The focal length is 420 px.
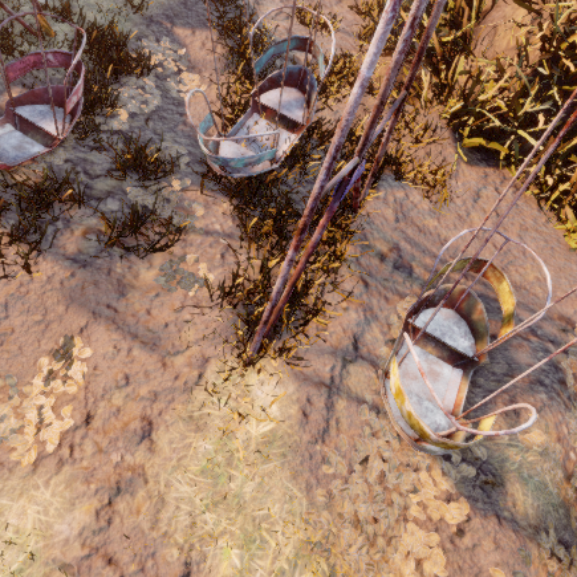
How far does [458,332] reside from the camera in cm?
511

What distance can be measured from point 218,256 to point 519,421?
4108mm

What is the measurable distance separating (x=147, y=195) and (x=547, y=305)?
16.7ft

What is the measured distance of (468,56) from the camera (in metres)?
7.52

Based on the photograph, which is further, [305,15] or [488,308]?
[305,15]

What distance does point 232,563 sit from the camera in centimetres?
364

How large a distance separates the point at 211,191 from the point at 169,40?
3.88 meters

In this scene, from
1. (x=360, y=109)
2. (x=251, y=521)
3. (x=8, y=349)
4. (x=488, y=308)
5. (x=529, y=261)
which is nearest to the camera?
(x=251, y=521)

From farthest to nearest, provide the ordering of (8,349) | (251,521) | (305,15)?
(305,15) > (8,349) > (251,521)

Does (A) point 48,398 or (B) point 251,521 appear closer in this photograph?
(B) point 251,521

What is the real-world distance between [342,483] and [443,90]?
22.9 ft

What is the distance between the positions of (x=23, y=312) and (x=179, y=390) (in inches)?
81.4

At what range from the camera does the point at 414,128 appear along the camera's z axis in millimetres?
7272

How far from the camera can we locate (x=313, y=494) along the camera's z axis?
13.3 feet

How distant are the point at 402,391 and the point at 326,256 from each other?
1.99m

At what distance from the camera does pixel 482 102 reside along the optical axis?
7.15 metres

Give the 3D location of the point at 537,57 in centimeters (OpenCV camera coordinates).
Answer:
(444, -412, 733)

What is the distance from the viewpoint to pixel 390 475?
4.46 m

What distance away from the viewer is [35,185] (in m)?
5.18

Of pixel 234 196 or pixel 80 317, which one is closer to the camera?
pixel 80 317

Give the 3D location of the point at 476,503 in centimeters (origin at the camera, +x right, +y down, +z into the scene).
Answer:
(194, 220, 445)

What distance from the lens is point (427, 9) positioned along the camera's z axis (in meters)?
8.34

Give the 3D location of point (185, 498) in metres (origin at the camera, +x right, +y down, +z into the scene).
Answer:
(-0.91, 1.84, 3.83)
